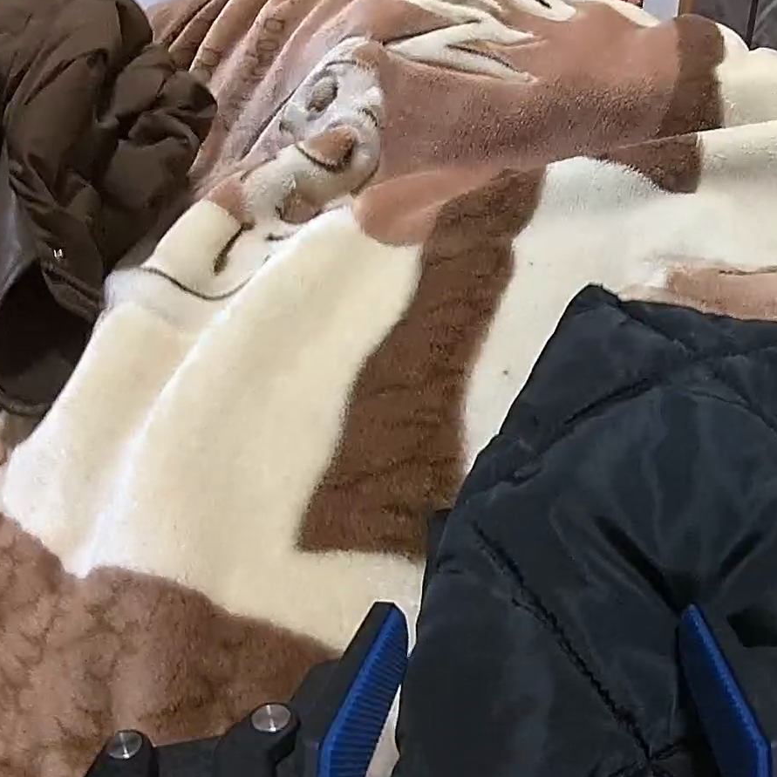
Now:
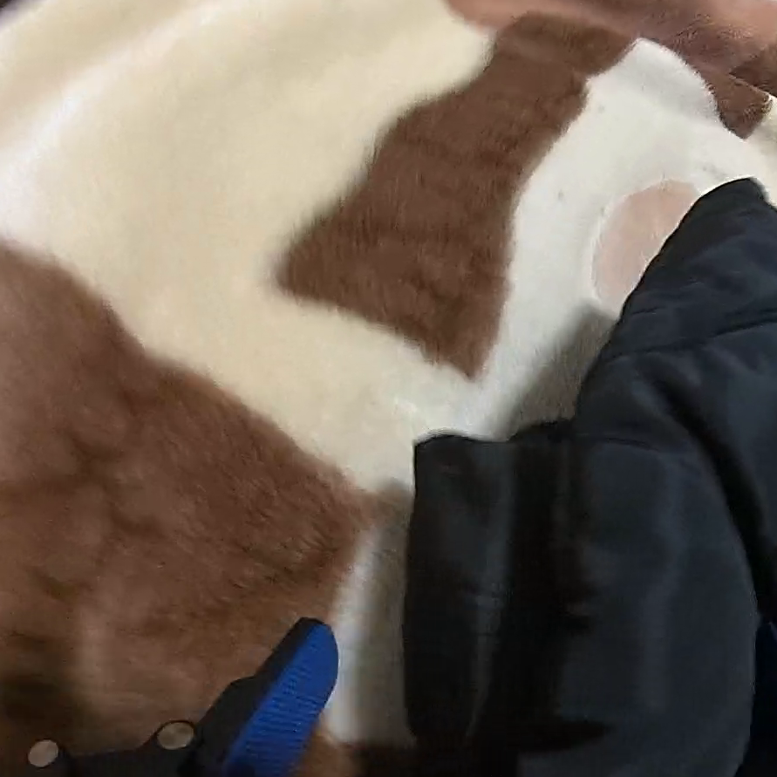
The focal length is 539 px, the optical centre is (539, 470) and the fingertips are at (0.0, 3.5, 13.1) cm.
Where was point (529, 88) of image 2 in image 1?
[459, 284]
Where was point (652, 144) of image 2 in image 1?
[590, 266]
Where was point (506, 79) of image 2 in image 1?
[438, 287]
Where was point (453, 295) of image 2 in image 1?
[423, 507]
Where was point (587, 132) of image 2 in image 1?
[521, 296]
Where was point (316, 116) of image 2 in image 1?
[299, 402]
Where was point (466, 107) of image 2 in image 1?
[409, 334]
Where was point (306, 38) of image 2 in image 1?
[270, 338]
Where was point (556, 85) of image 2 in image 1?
[483, 265]
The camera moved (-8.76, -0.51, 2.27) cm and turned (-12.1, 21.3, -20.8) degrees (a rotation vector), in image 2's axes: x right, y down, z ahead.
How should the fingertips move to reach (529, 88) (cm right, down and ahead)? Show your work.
Same point in image 1: (459, 284)
Lens distortion: large, but it has little effect on this depth
Corrected for the turn = (459, 284) rotated by (12.1, -21.3, 20.8) degrees = (330, 51)
Parallax in x = 330 - 529 = -199 px
Pixels from centre = 330 - 539 = -209 px
Depth = (focal length · move right - pixels from centre · move ahead) / parallax = (539 · (-8.76) - (-209) · 2.27) / (-199) = (-4721.64 - (-474.43)) / (-199) = -4247.21 / (-199) = 21.3 cm
Right of the camera ≈ -0.5 cm
Down from the camera ≈ -18.5 cm
Offset = (right, down, depth) - fingertips = (-0.5, -18.5, 21.3) - (0.0, 3.5, 13.1) = (-0.5, -22.0, 8.2) cm
Between the fingers? no
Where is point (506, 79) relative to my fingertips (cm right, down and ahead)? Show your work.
Same point in image 1: (438, 287)
Lens distortion: large, but it has little effect on this depth
Corrected for the turn = (438, 287) rotated by (12.1, -21.3, 20.8) degrees = (302, 39)
Parallax in x = 302 - 506 = -204 px
Pixels from centre = 302 - 539 = -237 px
Depth = (focal length · move right - pixels from centre · move ahead) / parallax = (539 · (-8.76) - (-237) · 2.27) / (-204) = (-4721.64 - (-537.99)) / (-204) = -4183.65 / (-204) = 20.5 cm
Right of the camera ≈ -1.6 cm
Down from the camera ≈ -18.5 cm
Offset = (right, down, depth) - fingertips = (-1.6, -18.5, 20.5) - (0.0, 3.5, 13.1) = (-1.6, -22.0, 7.4) cm
Between the fingers? no
